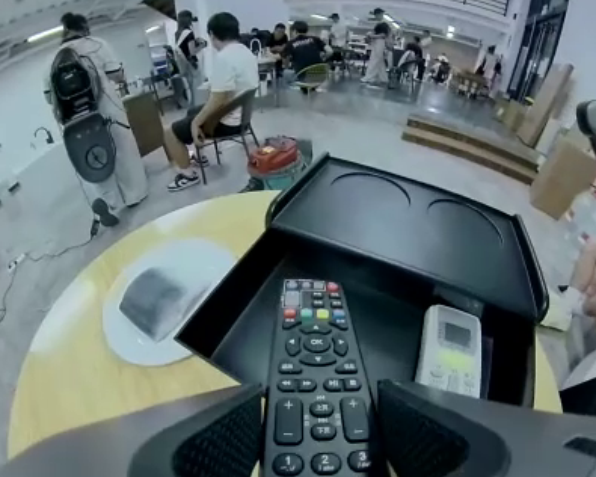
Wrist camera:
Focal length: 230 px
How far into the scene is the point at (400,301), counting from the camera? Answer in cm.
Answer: 19.1 centimeters.
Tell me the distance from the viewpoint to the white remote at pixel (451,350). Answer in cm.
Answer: 14.2 centimeters.
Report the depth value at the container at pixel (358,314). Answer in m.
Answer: 0.188 meters.
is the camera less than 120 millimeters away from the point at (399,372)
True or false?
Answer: False.
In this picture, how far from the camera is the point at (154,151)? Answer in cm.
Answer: 257.6 centimeters.
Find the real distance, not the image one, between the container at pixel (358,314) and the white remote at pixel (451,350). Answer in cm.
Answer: 8.4 centimeters.
